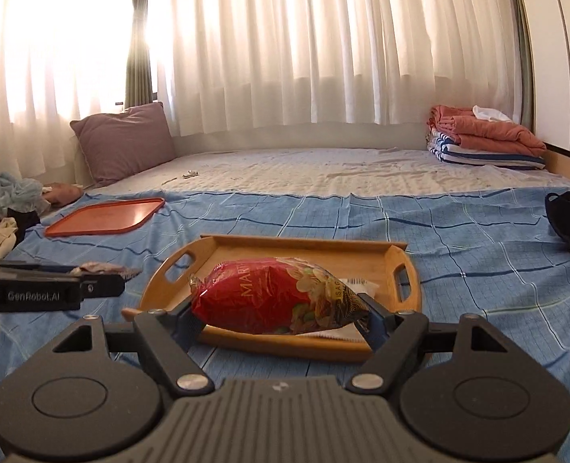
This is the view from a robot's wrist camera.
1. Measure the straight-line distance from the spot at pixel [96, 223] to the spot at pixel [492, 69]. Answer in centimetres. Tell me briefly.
approx 198.6 centimeters
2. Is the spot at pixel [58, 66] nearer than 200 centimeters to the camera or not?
Yes.
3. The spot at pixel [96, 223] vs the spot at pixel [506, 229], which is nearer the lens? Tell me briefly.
The spot at pixel [506, 229] sits closer.
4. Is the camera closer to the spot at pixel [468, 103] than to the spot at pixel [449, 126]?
No.
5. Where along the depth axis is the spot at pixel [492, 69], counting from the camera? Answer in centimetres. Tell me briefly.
That's 120.6 centimeters.
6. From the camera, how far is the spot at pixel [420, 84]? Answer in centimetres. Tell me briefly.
137.4 centimeters, roughly.
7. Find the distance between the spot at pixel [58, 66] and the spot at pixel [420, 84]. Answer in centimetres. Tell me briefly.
I'd say 191.4 centimeters.
